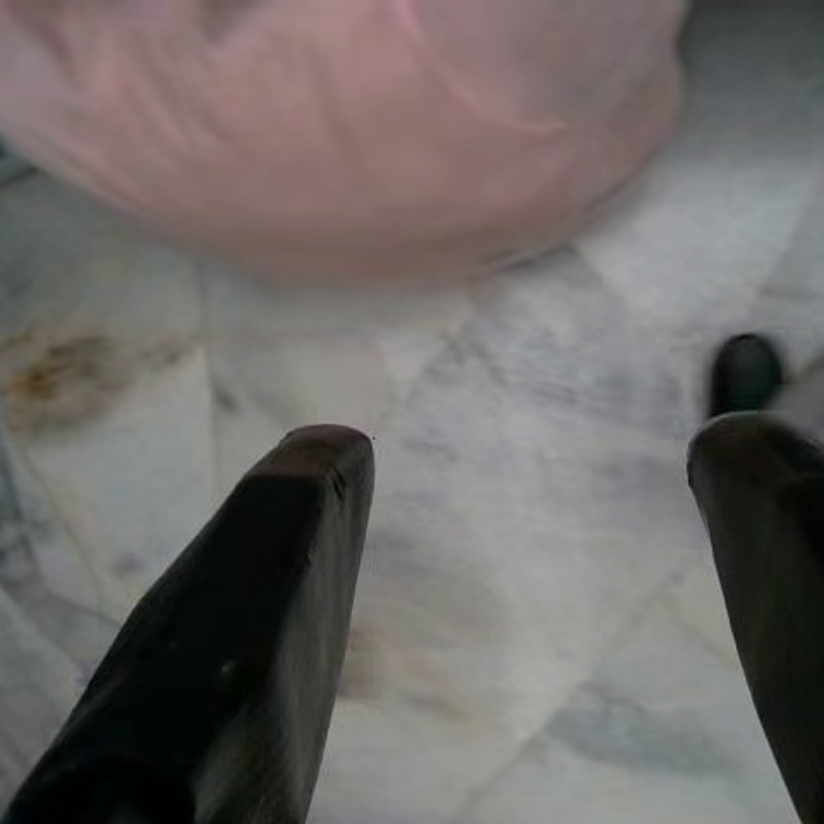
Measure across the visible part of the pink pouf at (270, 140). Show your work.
Real size ≈ 38.8 cm
Edges: (9, 140), (661, 140)
Size in the image = 661 - 9 = 652 px
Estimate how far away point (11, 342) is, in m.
0.78
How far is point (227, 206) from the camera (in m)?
0.41
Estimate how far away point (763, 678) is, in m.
0.08
